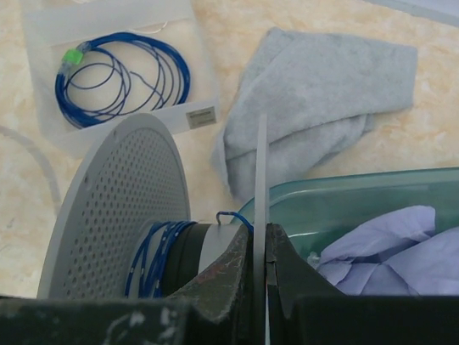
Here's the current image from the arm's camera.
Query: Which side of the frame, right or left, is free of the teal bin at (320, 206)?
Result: left
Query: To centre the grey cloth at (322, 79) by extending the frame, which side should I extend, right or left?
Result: right
